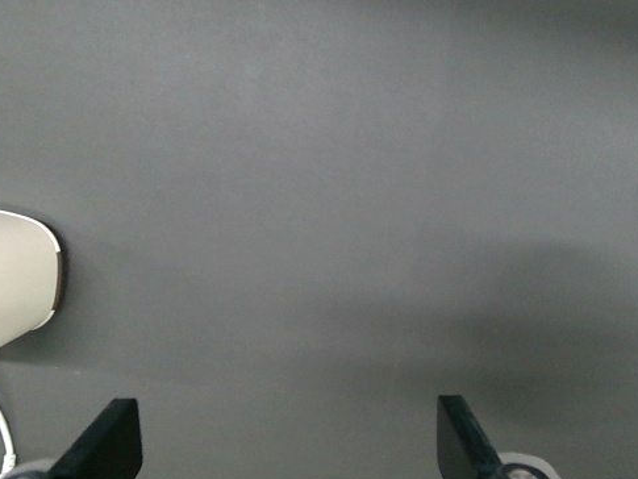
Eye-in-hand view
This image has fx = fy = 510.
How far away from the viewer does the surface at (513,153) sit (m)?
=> It's 0.569 m away.
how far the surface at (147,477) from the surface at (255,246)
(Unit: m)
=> Roughly 0.324 m.
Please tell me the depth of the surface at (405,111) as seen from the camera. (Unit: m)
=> It's about 0.564 m away.
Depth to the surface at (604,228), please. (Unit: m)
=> 0.580 m.
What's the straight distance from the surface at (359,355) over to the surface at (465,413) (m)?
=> The distance is about 0.481 m.
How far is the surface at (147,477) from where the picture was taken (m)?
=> The camera is 0.636 m from the surface at (147,477).
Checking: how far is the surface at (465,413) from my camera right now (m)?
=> 0.135 m, roughly.
